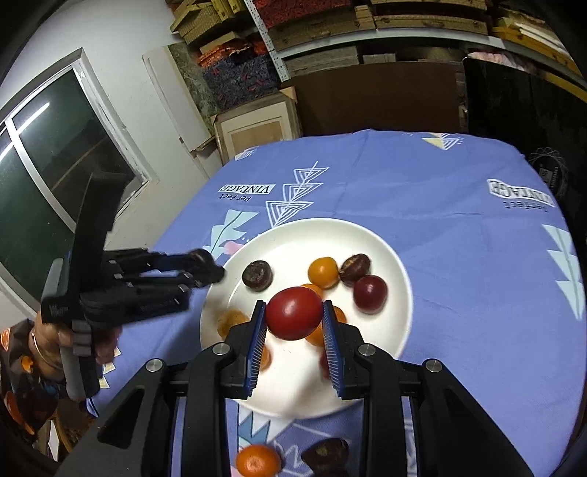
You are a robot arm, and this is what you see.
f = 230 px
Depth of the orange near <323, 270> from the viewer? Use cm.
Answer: 25.4 centimeters.
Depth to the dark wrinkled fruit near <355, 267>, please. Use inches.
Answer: 9.6 inches.
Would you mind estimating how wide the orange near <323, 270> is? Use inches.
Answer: 1.4 inches.
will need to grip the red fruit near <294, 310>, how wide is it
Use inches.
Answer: 1.1 inches.
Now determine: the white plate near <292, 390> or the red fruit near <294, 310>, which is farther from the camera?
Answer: The white plate.
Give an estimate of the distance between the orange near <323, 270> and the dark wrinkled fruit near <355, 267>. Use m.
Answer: 0.037 meters.
